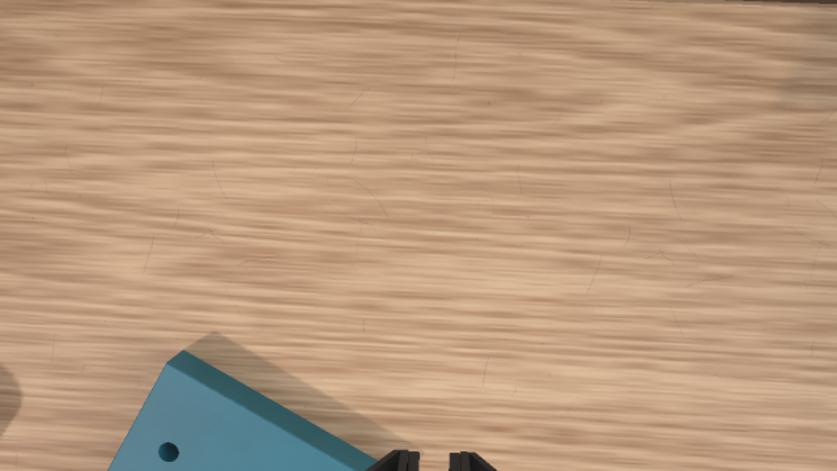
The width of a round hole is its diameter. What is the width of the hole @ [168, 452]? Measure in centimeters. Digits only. 0.9
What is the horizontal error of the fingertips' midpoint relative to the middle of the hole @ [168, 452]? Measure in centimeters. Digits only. 12.5
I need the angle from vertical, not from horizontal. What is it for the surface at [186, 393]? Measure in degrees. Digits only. 90
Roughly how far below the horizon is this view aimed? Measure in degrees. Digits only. 82
